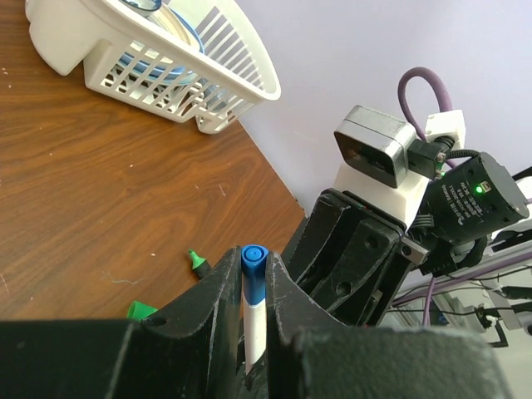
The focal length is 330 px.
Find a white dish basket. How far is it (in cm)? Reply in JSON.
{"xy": [71, 31], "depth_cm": 39.7}
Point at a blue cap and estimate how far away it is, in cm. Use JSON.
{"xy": [253, 253], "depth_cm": 13.9}
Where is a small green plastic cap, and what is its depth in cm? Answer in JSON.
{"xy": [139, 311], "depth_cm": 37.0}
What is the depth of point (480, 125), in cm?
66.3
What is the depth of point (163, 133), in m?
0.56
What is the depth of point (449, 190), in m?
0.24
